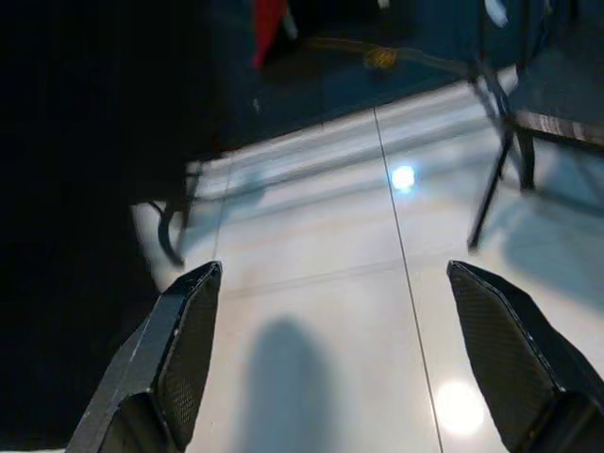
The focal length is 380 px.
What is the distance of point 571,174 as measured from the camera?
32.94 inches

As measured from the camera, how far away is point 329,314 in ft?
2.73

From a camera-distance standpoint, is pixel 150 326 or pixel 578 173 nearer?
pixel 150 326

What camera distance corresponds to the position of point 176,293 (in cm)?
9.0

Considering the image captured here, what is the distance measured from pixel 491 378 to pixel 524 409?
0.01 metres

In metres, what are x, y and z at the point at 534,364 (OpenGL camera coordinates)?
(0.045, -0.028, -0.073)

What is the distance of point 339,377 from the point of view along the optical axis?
75.2 cm

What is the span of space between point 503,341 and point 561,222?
858mm

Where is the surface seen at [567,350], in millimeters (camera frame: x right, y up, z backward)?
(49, -25, -70)

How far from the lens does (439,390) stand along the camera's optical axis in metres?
0.66

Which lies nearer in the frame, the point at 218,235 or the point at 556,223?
the point at 556,223

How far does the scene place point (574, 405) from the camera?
6.5cm

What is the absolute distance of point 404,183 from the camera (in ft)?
3.22

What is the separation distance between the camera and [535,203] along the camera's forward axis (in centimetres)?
81.9

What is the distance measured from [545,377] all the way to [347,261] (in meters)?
0.83

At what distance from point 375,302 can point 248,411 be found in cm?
34.2

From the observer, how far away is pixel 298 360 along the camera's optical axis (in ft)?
2.62

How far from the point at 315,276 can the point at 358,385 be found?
26.7 centimetres

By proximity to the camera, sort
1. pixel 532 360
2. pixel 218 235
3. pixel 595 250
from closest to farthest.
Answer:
pixel 532 360 → pixel 595 250 → pixel 218 235

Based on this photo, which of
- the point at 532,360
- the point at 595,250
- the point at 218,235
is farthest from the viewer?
the point at 218,235

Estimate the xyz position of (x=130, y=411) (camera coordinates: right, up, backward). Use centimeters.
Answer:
(-3.0, -3.3, -6.5)

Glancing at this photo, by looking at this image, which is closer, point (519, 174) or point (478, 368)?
point (478, 368)
